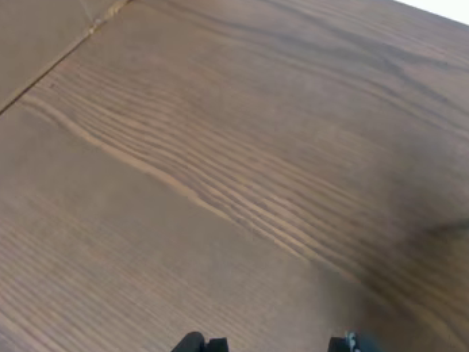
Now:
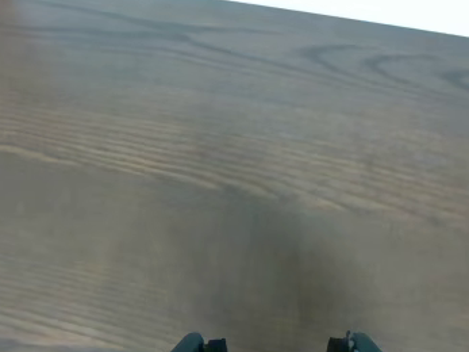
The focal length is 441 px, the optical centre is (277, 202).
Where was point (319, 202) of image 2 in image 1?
out of view
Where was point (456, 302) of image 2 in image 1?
out of view
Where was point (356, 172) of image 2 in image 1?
out of view
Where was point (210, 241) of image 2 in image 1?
out of view
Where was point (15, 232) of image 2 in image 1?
[143, 289]
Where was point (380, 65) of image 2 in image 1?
out of view
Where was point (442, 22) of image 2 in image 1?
out of view
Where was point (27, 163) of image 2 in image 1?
[177, 200]
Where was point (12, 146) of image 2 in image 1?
[167, 174]
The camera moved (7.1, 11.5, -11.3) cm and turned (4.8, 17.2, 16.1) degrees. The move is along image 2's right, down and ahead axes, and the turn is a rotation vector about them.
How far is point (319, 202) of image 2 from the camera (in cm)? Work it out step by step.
Match in image 1: out of view, so can't triangulate
Depth ~ 47.2 cm
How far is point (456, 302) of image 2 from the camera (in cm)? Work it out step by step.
Match in image 1: out of view, so can't triangulate
Depth ~ 41.8 cm
